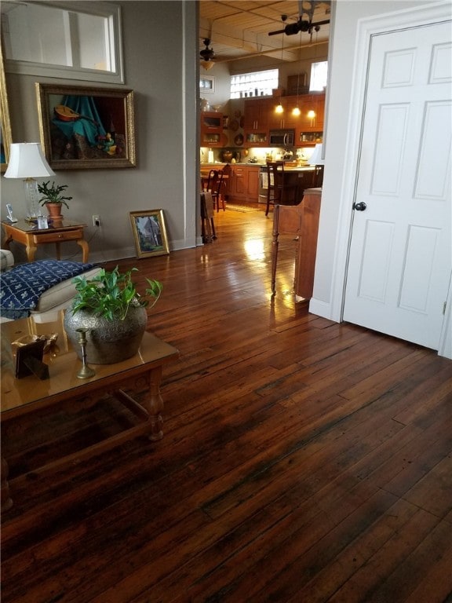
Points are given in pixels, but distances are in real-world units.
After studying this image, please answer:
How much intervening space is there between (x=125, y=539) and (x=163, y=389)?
1051 millimetres

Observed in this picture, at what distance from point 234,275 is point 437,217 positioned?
2345 millimetres

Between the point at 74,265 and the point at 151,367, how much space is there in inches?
60.8

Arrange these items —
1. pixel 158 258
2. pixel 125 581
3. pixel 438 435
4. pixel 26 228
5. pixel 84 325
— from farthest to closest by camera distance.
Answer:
pixel 158 258, pixel 26 228, pixel 438 435, pixel 84 325, pixel 125 581

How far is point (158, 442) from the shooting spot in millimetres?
2137

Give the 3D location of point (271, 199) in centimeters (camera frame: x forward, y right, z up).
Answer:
(923, 93, 210)

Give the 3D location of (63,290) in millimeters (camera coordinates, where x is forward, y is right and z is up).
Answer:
(2883, -1049, 73)

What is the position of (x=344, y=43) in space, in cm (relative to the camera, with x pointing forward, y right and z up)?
(314, 83, 181)

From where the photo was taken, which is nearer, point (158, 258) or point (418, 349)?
point (418, 349)

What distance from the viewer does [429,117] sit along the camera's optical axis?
2820 millimetres

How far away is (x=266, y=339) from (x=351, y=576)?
1.91 meters

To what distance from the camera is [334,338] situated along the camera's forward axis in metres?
3.32

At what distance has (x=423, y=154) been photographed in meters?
2.89

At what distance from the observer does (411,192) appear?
299cm

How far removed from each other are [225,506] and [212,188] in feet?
26.7

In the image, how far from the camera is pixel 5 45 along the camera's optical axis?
4113 millimetres

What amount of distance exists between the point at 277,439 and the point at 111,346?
92 cm

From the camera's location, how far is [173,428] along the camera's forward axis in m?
2.24

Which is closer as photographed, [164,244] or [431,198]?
[431,198]

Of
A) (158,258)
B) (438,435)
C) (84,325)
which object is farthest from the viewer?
(158,258)

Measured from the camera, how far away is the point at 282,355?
3031 millimetres

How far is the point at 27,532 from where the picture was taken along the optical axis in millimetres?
1632

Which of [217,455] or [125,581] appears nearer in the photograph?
[125,581]
